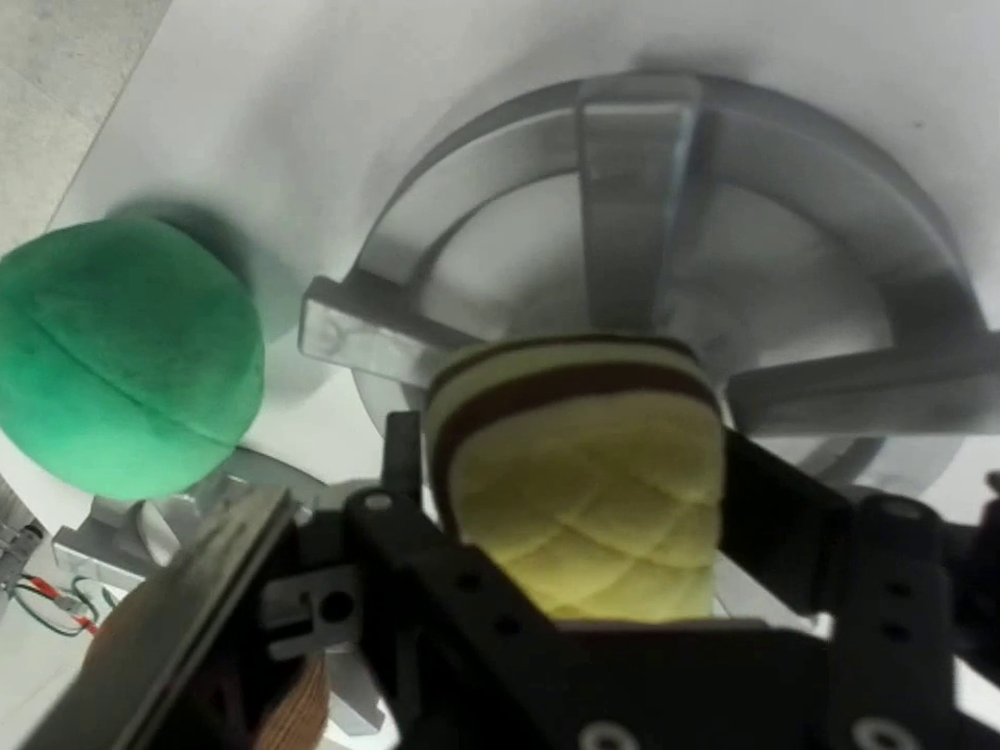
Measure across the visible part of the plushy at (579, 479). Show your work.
Actual size: about 5.2 cm
Edge pixels: (427, 479), (724, 479)
Size in the image = 724 - 427 = 297 px
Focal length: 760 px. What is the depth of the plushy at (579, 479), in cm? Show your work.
Distance = focal length * actual size / size in the image = 760 * 5.2 / 297 = 13.3 cm
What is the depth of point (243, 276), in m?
0.201
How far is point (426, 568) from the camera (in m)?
0.099
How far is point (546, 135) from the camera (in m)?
0.145
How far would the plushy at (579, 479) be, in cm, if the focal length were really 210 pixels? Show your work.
Distance = focal length * actual size / size in the image = 210 * 5.2 / 297 = 3.7 cm
